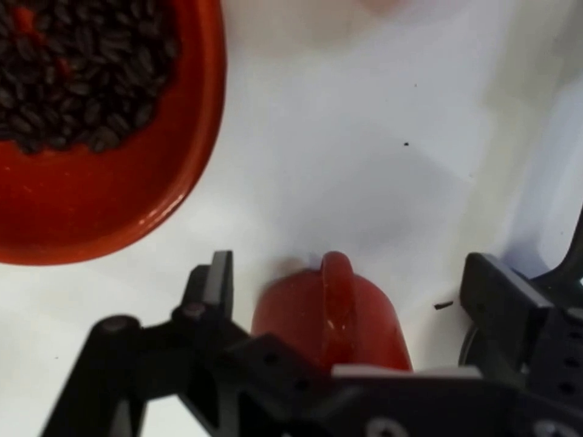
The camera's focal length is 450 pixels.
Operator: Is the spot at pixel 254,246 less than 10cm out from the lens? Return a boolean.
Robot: False
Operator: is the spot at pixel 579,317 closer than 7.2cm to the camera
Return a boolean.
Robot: False
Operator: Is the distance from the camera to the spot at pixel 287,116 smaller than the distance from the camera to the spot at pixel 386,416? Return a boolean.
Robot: False
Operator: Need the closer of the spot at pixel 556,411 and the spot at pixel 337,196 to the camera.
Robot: The spot at pixel 556,411
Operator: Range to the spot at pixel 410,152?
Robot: 19.9cm
